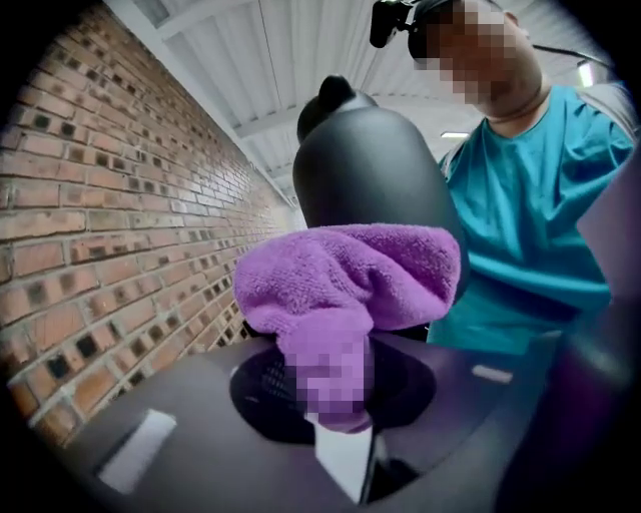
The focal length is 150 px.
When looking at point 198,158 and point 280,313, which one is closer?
point 280,313

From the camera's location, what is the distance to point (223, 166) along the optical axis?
907 millimetres

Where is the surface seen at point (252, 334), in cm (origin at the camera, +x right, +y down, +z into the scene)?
(-33.2, 38.5, 62.9)

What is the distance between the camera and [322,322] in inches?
2.90

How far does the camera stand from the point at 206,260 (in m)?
0.543

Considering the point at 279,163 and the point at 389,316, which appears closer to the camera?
the point at 389,316

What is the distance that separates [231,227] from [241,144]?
133.5 centimetres

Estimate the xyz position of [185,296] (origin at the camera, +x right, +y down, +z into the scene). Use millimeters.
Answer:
(-444, 140, 381)

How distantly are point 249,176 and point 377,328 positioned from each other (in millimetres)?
1891

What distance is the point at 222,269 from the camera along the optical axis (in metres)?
0.636

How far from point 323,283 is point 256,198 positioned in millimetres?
1751

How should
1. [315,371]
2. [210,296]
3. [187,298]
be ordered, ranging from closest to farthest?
[315,371] < [187,298] < [210,296]

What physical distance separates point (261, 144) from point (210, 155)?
5.675ft

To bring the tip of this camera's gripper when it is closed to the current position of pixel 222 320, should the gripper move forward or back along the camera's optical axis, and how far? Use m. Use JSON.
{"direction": "forward", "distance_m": 0.403}

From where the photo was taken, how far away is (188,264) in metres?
0.436

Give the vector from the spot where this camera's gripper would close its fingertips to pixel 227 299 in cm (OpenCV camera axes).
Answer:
(-43.3, 15.3, 48.7)

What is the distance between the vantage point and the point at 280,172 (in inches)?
123.42

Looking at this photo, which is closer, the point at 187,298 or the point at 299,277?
the point at 299,277

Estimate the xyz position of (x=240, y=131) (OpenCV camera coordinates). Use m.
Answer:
(-1.034, -1.531, 1.465)

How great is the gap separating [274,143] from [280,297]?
9.438 feet

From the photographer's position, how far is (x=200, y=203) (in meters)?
0.585

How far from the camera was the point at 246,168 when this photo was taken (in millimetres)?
1466

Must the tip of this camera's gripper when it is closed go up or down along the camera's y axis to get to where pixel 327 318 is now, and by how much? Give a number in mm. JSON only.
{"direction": "up", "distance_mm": 20}

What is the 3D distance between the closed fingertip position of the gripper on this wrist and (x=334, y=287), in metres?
0.047

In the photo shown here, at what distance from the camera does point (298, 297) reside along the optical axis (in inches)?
3.00

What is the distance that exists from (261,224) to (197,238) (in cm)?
97.3

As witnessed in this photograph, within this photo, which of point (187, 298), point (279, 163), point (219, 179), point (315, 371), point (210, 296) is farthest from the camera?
point (279, 163)
